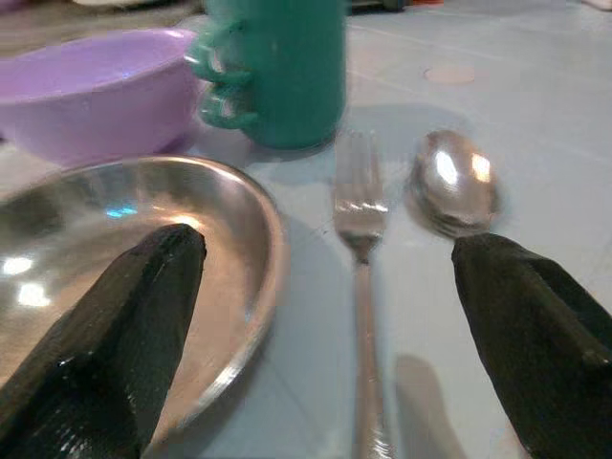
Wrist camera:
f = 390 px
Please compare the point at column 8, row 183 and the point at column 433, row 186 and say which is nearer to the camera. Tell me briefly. Closer: the point at column 433, row 186
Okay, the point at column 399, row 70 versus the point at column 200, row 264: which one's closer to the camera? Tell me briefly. The point at column 200, row 264.
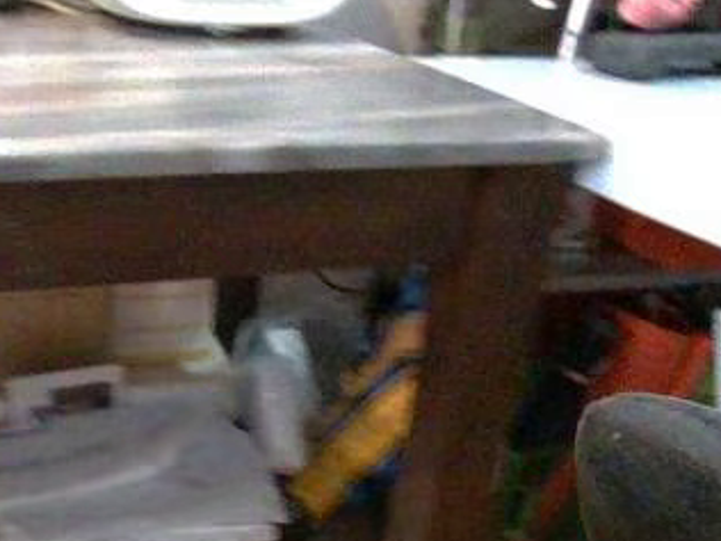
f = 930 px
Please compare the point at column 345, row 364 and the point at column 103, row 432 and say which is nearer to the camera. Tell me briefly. Closer: the point at column 103, row 432
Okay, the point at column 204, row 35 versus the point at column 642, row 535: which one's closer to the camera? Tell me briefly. The point at column 642, row 535.
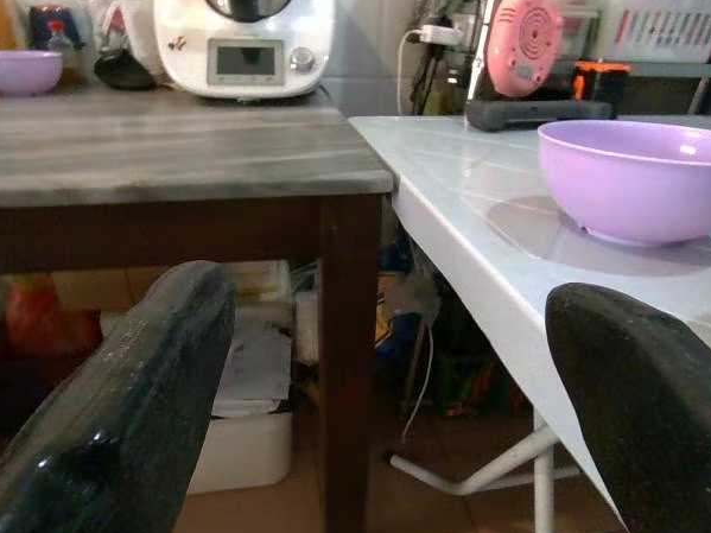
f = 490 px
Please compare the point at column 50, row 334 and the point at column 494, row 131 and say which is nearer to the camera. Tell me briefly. Closer: the point at column 494, row 131
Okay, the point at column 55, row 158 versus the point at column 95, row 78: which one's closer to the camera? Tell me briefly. The point at column 55, row 158.
